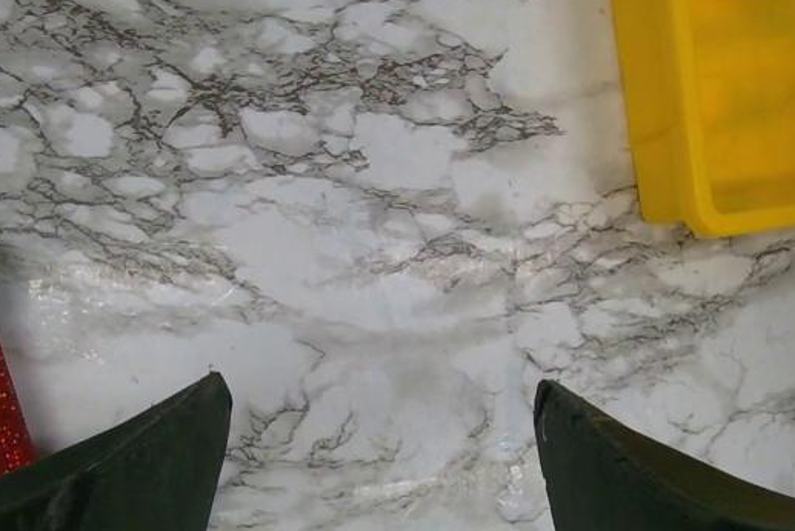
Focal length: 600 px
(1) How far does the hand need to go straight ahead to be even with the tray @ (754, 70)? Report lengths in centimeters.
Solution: approximately 30.1 cm
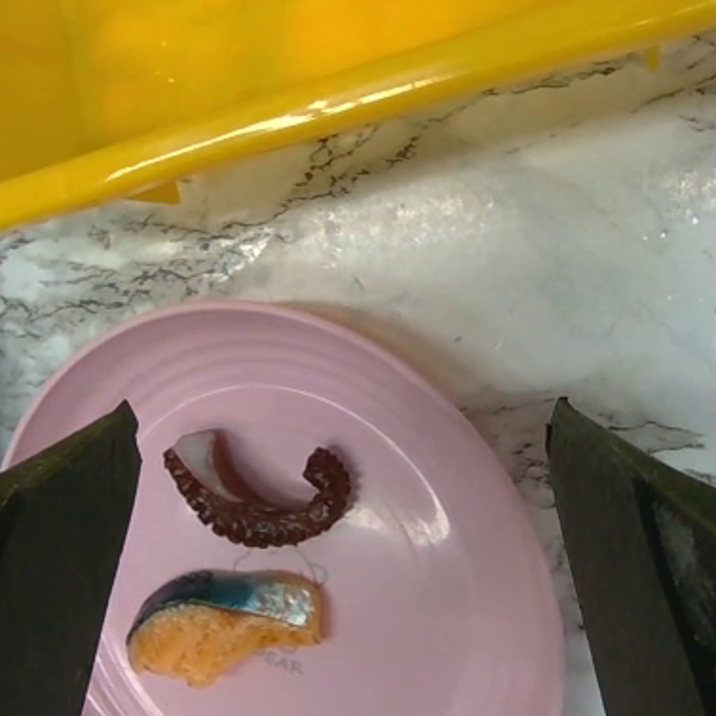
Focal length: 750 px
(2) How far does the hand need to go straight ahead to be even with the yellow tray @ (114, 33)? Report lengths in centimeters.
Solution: approximately 16.4 cm
